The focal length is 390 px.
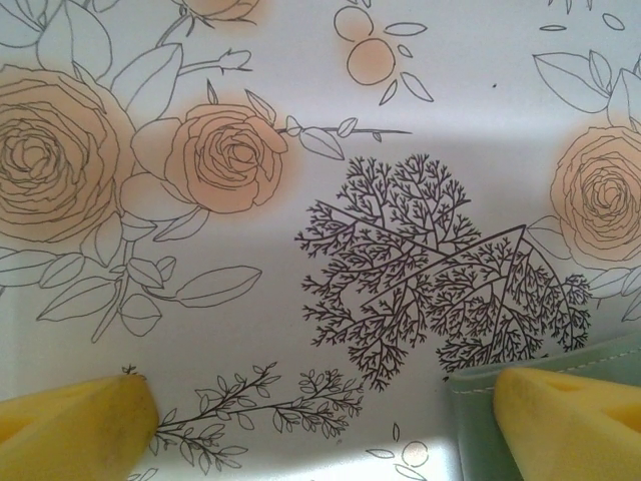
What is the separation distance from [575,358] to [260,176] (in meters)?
0.091

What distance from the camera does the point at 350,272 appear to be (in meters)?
0.098

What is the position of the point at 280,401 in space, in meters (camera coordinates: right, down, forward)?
(-0.011, 0.040, 0.097)

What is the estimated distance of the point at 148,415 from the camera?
0.299 ft

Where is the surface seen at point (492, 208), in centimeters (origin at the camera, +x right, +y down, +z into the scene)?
(4.5, -0.9, 10.4)

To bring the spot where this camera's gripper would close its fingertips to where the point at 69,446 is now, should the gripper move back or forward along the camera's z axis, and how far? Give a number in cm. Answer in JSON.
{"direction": "back", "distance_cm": 2.9}

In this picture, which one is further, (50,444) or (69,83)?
(69,83)

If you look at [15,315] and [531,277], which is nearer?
[15,315]

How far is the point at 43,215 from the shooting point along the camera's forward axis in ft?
0.283

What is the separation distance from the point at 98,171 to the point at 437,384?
3.88 inches

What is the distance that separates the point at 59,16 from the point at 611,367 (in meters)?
0.153

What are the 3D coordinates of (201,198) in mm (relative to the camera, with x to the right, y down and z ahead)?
(-29, -10, 92)

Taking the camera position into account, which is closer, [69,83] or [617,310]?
[69,83]

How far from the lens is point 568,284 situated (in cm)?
10.9

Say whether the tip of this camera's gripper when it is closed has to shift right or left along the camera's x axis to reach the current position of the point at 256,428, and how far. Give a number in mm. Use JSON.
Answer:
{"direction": "left", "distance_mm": 18}

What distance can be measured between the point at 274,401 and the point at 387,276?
0.137ft

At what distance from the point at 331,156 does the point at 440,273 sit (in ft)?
0.135

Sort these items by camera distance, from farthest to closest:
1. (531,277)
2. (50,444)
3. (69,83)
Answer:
(531,277) → (69,83) → (50,444)

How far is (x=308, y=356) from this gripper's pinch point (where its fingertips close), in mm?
9

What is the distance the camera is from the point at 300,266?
96 mm

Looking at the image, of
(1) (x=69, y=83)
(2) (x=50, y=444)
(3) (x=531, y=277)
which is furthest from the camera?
(3) (x=531, y=277)

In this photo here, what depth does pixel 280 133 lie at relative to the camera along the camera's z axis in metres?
0.094

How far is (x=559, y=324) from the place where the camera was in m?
0.108

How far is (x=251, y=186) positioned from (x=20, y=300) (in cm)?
5.7

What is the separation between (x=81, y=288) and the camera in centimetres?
8.8

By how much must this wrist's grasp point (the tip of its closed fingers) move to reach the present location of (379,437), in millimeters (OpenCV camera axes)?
(13, 17, 7)

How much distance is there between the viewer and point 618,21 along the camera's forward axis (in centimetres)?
10.8
